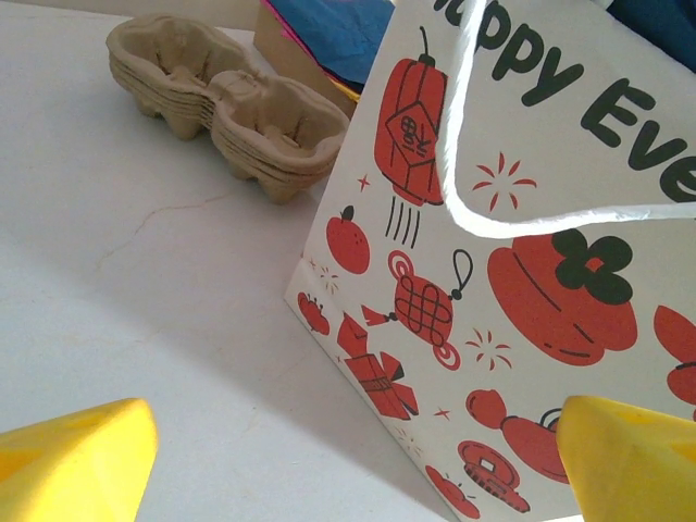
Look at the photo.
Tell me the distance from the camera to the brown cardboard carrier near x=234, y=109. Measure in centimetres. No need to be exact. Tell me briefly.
Roughly 35 cm.
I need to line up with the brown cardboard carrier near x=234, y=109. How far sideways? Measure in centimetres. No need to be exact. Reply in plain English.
Roughly 10 cm to the left for the brown cardboard carrier near x=234, y=109.
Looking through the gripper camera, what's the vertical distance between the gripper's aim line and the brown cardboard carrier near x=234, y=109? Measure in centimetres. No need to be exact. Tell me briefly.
Around 3 cm up, I think.
